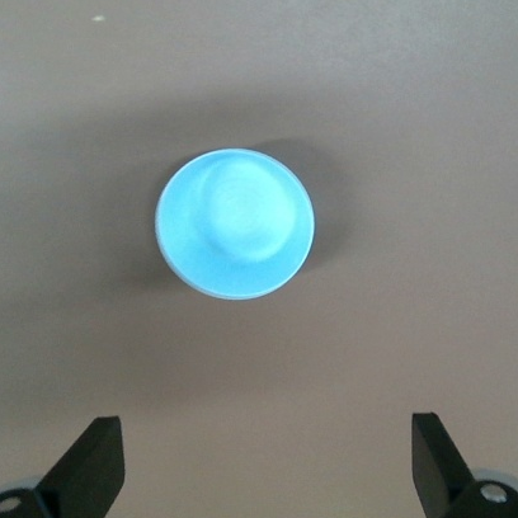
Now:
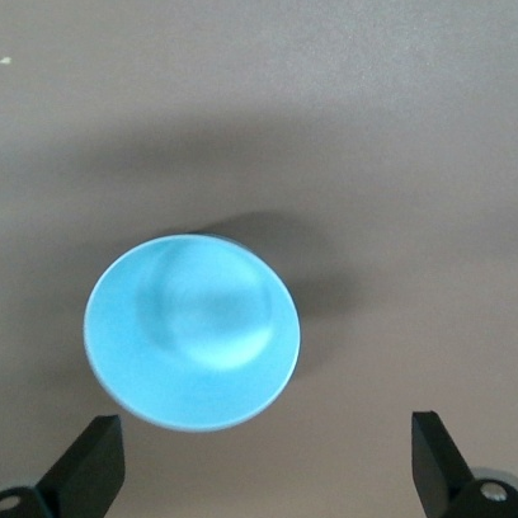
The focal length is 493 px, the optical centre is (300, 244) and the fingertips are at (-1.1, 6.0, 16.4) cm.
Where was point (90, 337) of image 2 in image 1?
[161, 225]
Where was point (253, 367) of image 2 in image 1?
[273, 258]
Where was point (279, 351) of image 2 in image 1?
[296, 244]
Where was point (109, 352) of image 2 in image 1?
[171, 240]
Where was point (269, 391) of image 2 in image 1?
[288, 269]
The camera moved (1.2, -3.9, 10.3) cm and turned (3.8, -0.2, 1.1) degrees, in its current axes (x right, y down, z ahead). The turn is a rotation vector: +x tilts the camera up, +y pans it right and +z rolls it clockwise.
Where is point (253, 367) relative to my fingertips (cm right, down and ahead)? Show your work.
Match in image 1: (273, 258)
Lens distortion: small
Corrected for the turn = (273, 258) rotated by (-3.8, 0.2, -1.1) degrees = (275, 291)
Parallax in y = 291 - 367 = -76 px
Pixels from centre = 291 - 244 = 47 px
Depth = (focal length · move down - pixels from centre · move ahead) / parallax = (493 · (-3.9) - 47 · 10.3) / (-76) = (-1922.7 - 484.1) / (-76) = -2406.8 / (-76) = 31.7 cm
Right of the camera = (x - centre x) · depth / focal length = (253 - 300) · 31.7 / 493 = -3.0 cm
Down from the camera = (y - centre y) · depth / focal length = (367 - 244) · 31.7 / 493 = 7.9 cm
Offset = (right, down, depth) - fingertips = (-3.0, 7.9, 31.7) - (-1.1, 6.0, 16.4) = (-1.9, 1.9, 15.3) cm
Between the fingers? no
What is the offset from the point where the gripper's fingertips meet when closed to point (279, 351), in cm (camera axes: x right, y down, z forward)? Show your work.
Match in image 1: (296, 244)
Lens distortion: small
Corrected for the turn = (296, 244) rotated by (-3.8, 0.2, -1.1) degrees = (298, 277)
Parallax in y = 277 - 351 = -74 px
Pixels from centre = 277 - 244 = 33 px
Depth = (focal length · move down - pixels from centre · move ahead) / parallax = (493 · (-3.9) - 33 · 10.3) / (-74) = (-1922.7 - 339.9) / (-74) = -2262.6 / (-74) = 30.6 cm
Right of the camera = (x - centre x) · depth / focal length = (279 - 300) · 30.6 / 493 = -1.3 cm
Down from the camera = (y - centre y) · depth / focal length = (351 - 244) · 30.6 / 493 = 6.6 cm
Offset = (right, down, depth) - fingertips = (-1.3, 6.6, 30.6) - (-1.1, 6.0, 16.4) = (-0.2, 0.6, 14.2) cm
Between the fingers? no
